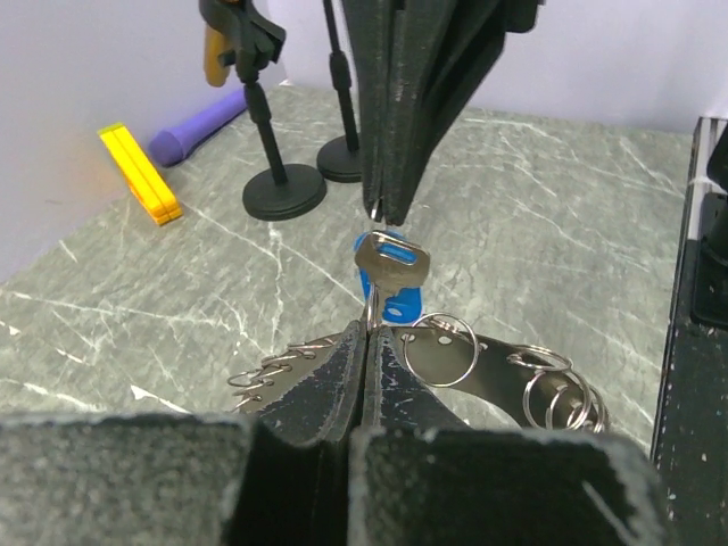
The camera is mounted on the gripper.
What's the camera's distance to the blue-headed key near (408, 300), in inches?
The blue-headed key near (408, 300) sits about 6.9 in away.

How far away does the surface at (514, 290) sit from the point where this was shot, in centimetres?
48.2 cm, roughly.

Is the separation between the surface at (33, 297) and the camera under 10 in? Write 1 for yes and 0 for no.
0

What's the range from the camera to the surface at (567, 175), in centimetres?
60.5 cm, roughly.

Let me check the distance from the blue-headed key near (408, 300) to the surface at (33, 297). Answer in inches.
Roughly 22.4 in in a straight line.

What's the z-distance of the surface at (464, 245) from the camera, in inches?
Somewhere near 21.3 in.

